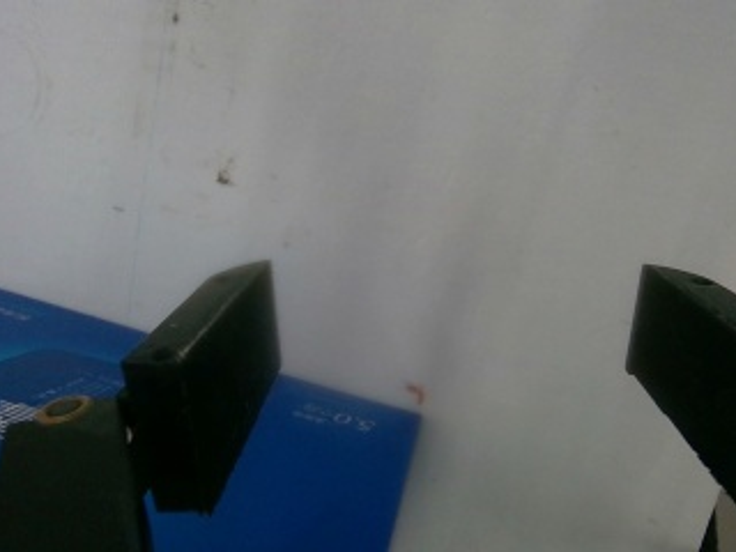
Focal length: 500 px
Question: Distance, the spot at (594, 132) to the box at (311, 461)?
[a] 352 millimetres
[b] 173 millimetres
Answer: [b] 173 millimetres

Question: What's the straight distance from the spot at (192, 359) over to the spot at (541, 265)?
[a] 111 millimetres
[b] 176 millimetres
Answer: [b] 176 millimetres

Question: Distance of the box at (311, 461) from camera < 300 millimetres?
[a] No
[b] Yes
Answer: [b] Yes

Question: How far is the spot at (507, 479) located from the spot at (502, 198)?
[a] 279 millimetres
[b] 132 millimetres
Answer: [b] 132 millimetres

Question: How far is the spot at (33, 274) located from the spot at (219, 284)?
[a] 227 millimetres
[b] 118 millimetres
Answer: [a] 227 millimetres

